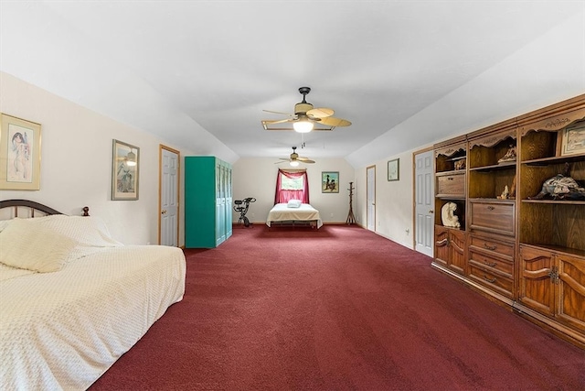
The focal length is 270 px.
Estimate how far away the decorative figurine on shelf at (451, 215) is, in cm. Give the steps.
Opposite edges: (448, 202), (453, 228)
True size ≈ 38.9 cm
Size in the image = √((453 − 448)² + (228 − 202)²) = 26 px
Depth = focal length × true size ÷ size in the image = 270 × 38.9 ÷ 26 = 404.0 cm
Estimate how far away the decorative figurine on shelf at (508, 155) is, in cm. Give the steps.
Opposite edges: (513, 145), (498, 163)
True size ≈ 25.1 cm
Size in the image = √((513 − 498)² + (163 − 145)²) = 23 px
Depth = focal length × true size ÷ size in the image = 270 × 25.1 ÷ 23 = 294.7 cm
